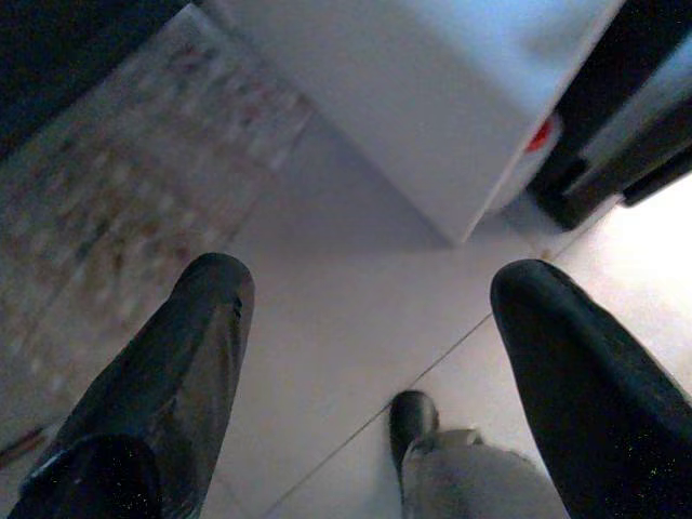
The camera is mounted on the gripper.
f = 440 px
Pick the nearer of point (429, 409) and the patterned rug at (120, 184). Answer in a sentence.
Of the patterned rug at (120, 184) and point (429, 409), the one nearer the lens is point (429, 409).

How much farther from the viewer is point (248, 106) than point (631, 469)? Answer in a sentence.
Subtracting the depth of point (631, 469) from that of point (248, 106) gives 68.8 centimeters.

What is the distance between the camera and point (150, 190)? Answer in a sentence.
Relative to the camera, point (150, 190) sits at a depth of 74.2 centimeters.

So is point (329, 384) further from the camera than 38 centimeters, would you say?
yes

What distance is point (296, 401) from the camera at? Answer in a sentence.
The scene depth at point (296, 401) is 63.4 centimeters.

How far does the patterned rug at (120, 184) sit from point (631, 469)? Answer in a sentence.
Measured point to point, point (631, 469) and the patterned rug at (120, 184) are 83.6 centimeters apart.

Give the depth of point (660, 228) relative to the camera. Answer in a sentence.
In this image, the depth of point (660, 228) is roughly 63.2 centimeters.

